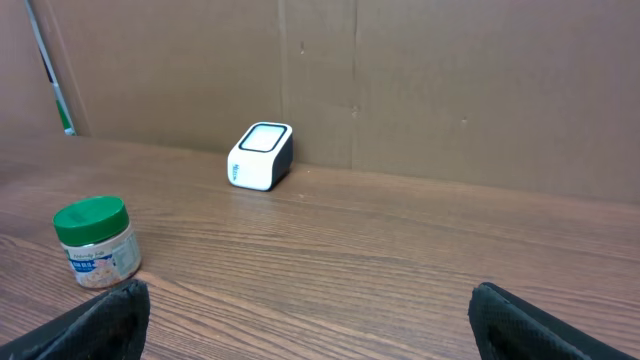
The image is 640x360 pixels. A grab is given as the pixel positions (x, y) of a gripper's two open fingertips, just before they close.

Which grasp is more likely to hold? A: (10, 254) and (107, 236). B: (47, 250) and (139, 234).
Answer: B

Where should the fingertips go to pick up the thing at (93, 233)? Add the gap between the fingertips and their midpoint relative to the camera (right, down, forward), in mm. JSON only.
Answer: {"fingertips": [[49, 250], [140, 220]], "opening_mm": 87, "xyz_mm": [-243, 62, 358]}

